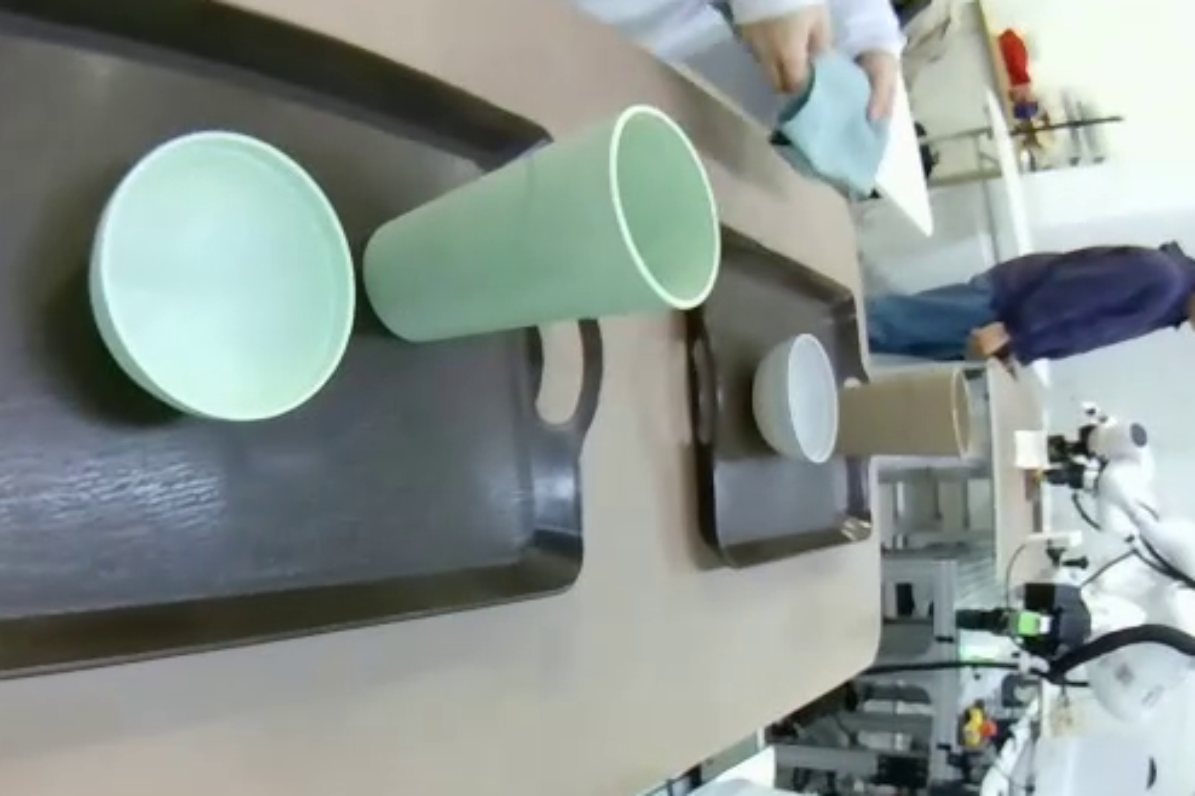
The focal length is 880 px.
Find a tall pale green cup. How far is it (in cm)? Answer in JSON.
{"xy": [593, 228], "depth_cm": 35.8}
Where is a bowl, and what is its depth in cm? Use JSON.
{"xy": [223, 277], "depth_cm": 37.2}
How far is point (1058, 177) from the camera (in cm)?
316.1
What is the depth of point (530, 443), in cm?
60.1
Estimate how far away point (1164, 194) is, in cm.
286.1
